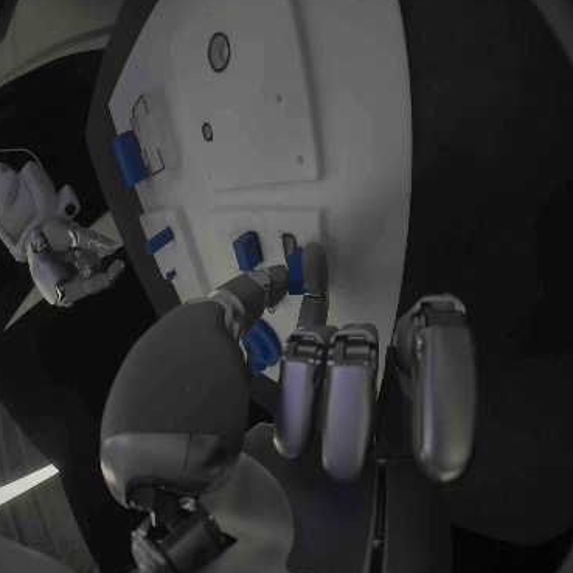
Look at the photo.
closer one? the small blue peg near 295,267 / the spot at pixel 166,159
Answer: The small blue peg near 295,267 is closest.
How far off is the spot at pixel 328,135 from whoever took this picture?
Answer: 10.6 cm.
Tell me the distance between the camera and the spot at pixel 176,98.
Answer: 14.9 cm or so.
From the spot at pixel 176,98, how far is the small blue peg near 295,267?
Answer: Looks like 16.5 cm.
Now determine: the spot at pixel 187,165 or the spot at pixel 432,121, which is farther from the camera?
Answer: The spot at pixel 187,165 is further away.
